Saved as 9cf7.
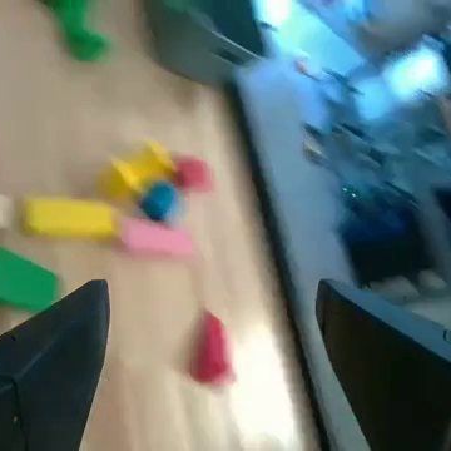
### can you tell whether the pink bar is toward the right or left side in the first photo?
Left

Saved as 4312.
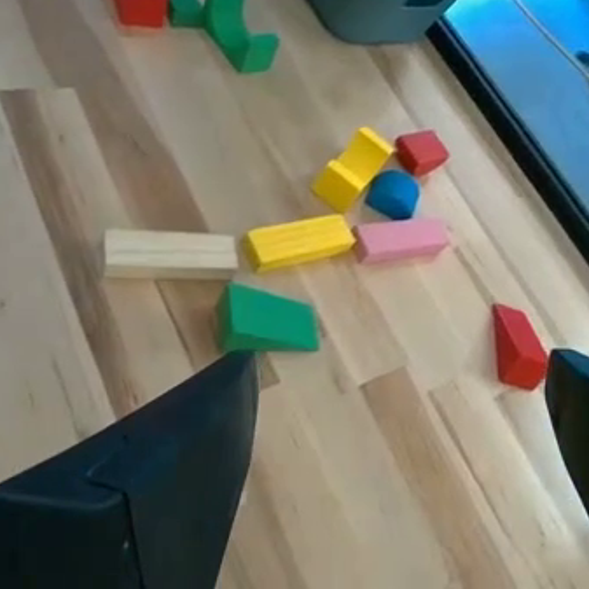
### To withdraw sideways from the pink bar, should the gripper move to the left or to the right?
Left

